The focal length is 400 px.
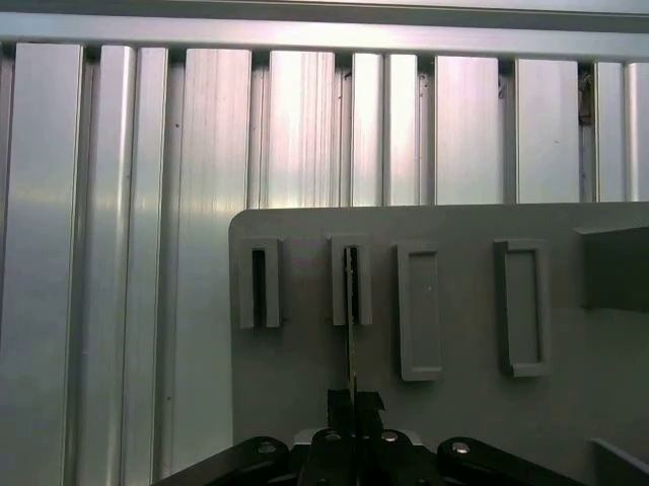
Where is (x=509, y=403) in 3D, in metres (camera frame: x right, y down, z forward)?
(0.084, 0.069, 0.179)

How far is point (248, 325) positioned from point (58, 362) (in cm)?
9.7

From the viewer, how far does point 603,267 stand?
170 millimetres

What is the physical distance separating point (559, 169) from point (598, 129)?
1.14 inches

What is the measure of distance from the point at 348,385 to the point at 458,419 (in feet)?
0.171

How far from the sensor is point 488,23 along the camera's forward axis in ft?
0.639

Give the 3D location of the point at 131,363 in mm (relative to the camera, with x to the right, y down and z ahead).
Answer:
(-88, 53, 183)

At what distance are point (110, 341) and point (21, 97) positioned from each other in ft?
0.402

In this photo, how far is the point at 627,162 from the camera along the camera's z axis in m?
0.194

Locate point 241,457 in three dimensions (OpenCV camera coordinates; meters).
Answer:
(-0.020, 0.052, 0.100)

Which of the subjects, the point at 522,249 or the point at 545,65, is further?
the point at 545,65

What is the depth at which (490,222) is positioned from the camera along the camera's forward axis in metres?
0.183

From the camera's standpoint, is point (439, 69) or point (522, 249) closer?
point (522, 249)

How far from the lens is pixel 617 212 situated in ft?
0.611

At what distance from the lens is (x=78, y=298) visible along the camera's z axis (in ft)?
0.603

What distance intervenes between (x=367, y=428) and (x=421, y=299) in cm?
6.7

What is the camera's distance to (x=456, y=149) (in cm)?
19.1

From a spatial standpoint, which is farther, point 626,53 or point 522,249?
point 626,53

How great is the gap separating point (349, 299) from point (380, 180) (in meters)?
0.062

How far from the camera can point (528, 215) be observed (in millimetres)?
184

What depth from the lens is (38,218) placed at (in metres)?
0.184
